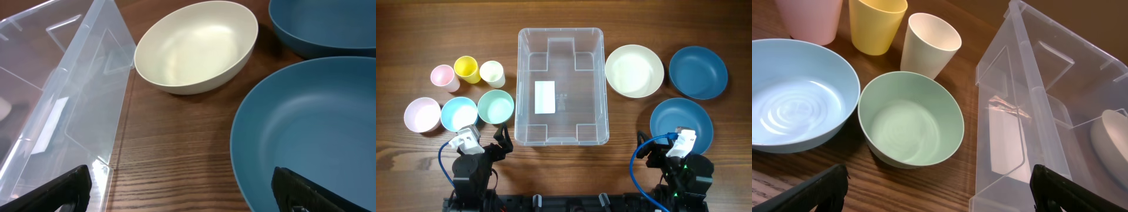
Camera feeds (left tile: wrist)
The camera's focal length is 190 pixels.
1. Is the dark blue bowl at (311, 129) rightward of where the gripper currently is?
Yep.
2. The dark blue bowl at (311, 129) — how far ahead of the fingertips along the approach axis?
4.4 in.
